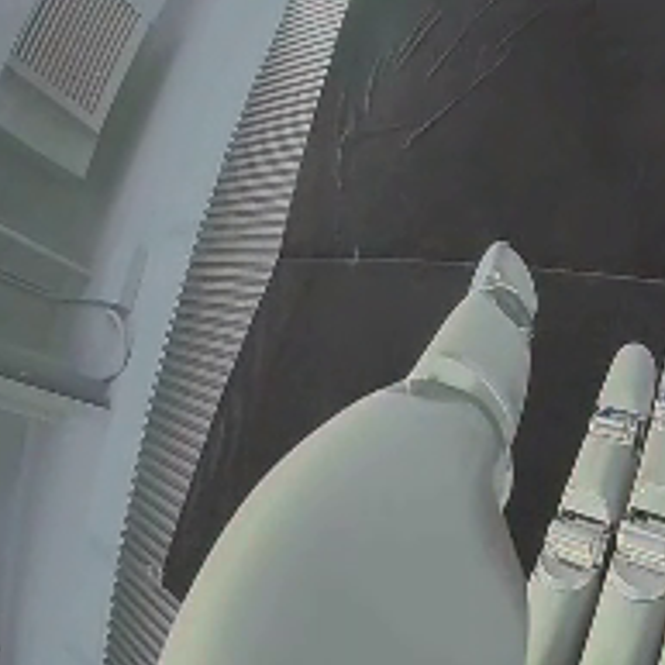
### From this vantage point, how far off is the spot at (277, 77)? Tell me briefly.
Looks like 149 cm.

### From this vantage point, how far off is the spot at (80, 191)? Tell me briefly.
Looks like 177 cm.

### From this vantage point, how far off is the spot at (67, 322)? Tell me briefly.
Looks like 173 cm.

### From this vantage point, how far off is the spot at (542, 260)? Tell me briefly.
Looks like 70 cm.

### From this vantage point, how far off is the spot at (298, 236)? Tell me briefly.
Looks like 113 cm.

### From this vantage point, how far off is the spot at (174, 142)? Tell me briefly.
Looks like 165 cm.

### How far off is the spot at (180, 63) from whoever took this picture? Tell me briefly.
Estimated at 177 cm.

